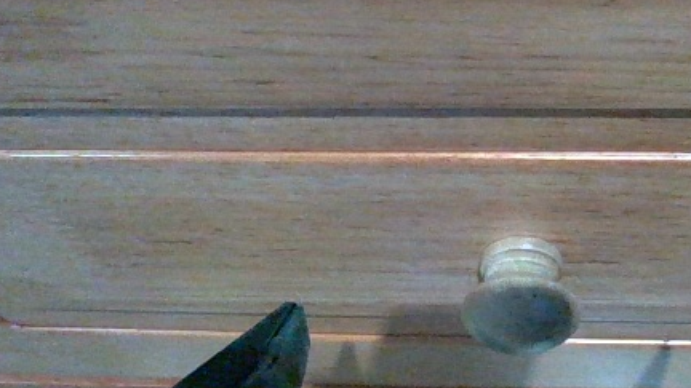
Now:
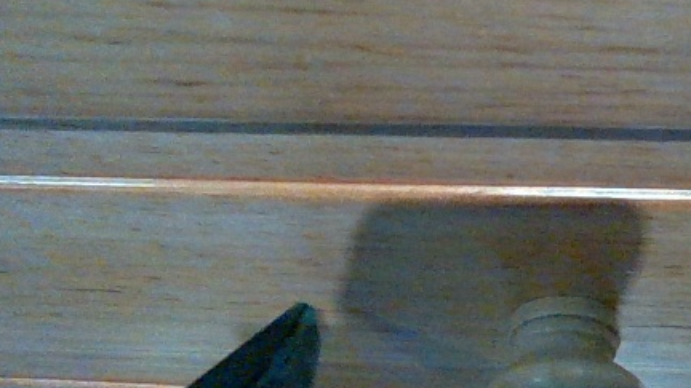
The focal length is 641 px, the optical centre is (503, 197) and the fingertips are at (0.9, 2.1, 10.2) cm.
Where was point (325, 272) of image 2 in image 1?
[345, 221]
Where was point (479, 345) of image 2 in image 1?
[461, 283]
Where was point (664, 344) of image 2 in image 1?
[596, 277]
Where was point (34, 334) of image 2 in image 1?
[118, 282]
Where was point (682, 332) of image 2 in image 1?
[607, 267]
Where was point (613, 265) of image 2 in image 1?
[550, 211]
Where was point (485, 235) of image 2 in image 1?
[459, 189]
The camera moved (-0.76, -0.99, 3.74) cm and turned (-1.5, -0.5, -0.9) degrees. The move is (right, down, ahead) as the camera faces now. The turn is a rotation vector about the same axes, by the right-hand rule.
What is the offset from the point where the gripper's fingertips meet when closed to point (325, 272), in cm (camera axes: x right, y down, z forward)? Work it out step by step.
In image 1: (345, 221)
Lens distortion: small
With the camera's turn undone = (345, 221) rotated by (1.5, 0.5, 0.9) degrees = (351, 202)
Parallax in y = 202 − 272 = -70 px
Pixels from centre = 202 − 197 = 5 px
Depth = (focal length × move down − pixels from centre × move ahead) ÷ parallax = (641 × (-0.99) − 5 × 3.74) ÷ (-70) = (-634.59 − 18.7) ÷ (-70) = -653.29 ÷ (-70) = 9.3 cm
Right of the camera = (x − centre x) × depth ÷ focal length = (325 − 503) × 9.3 ÷ 641 = -2.6 cm
Down from the camera = (y − centre y) × depth ÷ focal length = (272 − 197) × 9.3 ÷ 641 = 1.1 cm
From the fingertips = (right, down, depth) − fingertips = (-2.6, 1.1, 9.3) − (0.9, 2.1, 10.2) = (-3.5, -1.0, -0.9) cm
Between the fingers? maybe
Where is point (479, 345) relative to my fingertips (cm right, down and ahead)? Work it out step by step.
In image 1: (461, 283)
Lens distortion: small
With the camera's turn undone = (461, 283) rotated by (1.5, 0.5, 0.9) degrees = (466, 265)
Parallax in y = 265 − 345 = -80 px
Pixels from centre = 265 − 197 = 68 px
Depth = (focal length × move down − pixels from centre × move ahead) ÷ parallax = (641 × (-0.99) − 68 × 3.74) ÷ (-80) = (-634.59 − 254.32) ÷ (-80) = -888.91 ÷ (-80) = 11.1 cm
Right of the camera = (x − centre x) × depth ÷ focal length = (479 − 503) × 11.1 ÷ 641 = -0.4 cm
Down from the camera = (y − centre y) × depth ÷ focal length = (345 − 197) × 11.1 ÷ 641 = 2.6 cm
From the fingertips = (right, down, depth) − fingertips = (-0.4, 2.6, 11.1) − (0.9, 2.1, 10.2) = (-1.3, 0.5, 0.9) cm
Between the fingers? maybe
